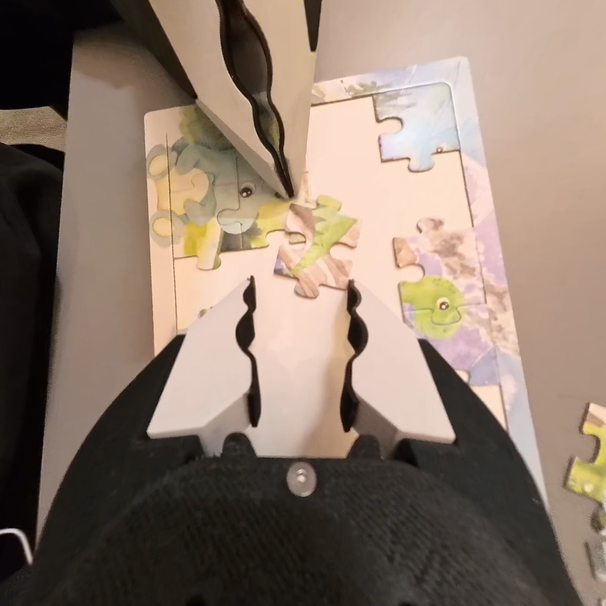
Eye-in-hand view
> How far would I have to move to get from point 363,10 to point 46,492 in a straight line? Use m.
0.377 m
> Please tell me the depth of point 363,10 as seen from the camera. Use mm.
171 mm
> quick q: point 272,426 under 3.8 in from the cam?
no
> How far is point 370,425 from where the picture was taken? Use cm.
6.9 cm
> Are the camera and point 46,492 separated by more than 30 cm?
no
